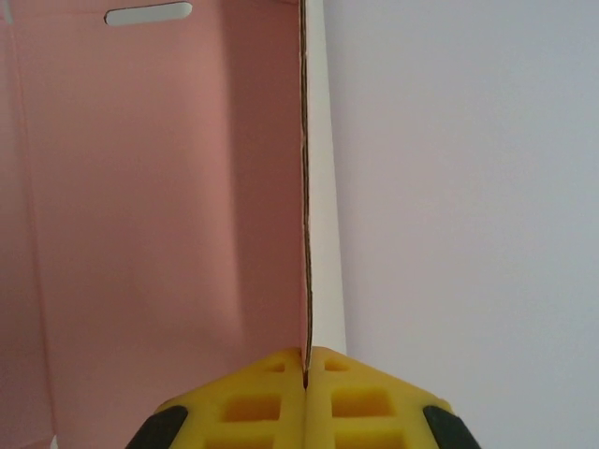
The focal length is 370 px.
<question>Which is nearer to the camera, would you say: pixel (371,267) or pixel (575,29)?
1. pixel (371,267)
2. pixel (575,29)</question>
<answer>2. pixel (575,29)</answer>
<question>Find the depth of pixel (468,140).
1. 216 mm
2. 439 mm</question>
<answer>2. 439 mm</answer>
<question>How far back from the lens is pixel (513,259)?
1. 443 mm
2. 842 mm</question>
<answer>1. 443 mm</answer>
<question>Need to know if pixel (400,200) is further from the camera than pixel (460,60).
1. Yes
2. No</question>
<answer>1. Yes</answer>
